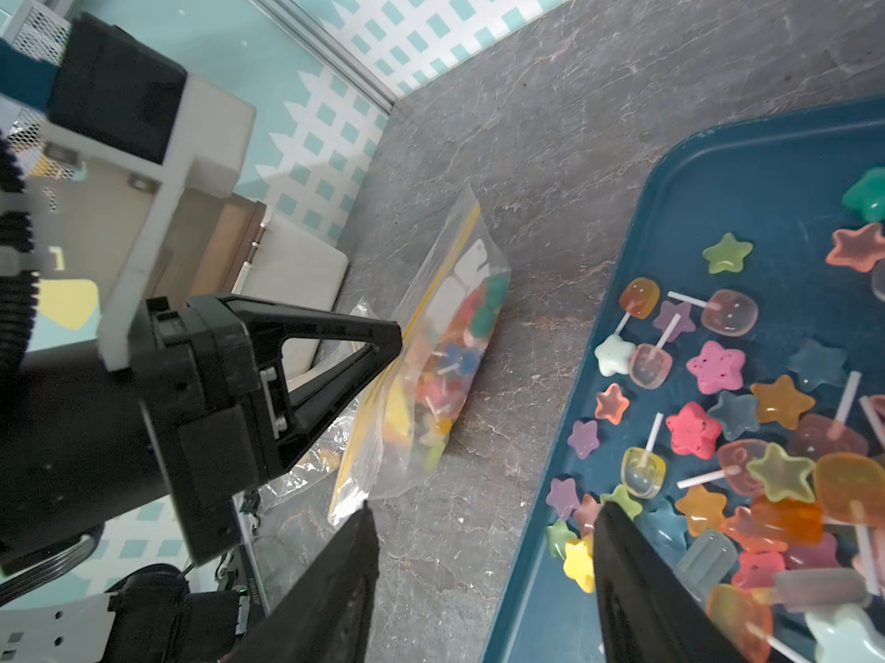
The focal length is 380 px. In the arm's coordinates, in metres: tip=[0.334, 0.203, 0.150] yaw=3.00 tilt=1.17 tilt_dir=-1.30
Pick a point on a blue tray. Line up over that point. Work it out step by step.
Blue tray: at (755, 179)
Where the gripper would land: (674, 553)
Gap right in the picture ≈ 0.089 m
Gap up in the picture ≈ 0.172 m
Picture right, in the arm's axes = (cos(yaw), sin(yaw)) = (cos(3.00), sin(3.00)) = (-0.990, 0.141)
Picture up, in the arm's axes = (-sin(yaw), cos(yaw)) = (-0.141, -0.990)
Move = gap right · picture right + gap up · picture up = 0.089 · (-0.990, 0.141) + 0.172 · (-0.141, -0.990) = (-0.112, -0.158) m
Target = tip + move = (0.334, 0.203) + (-0.112, -0.158) = (0.222, 0.045) m
Distance to move = √((-0.112)² + (-0.158)²) = 0.194 m
Lined up before moving (within 0.02 m)? 0.194 ≥ 0.02, so no
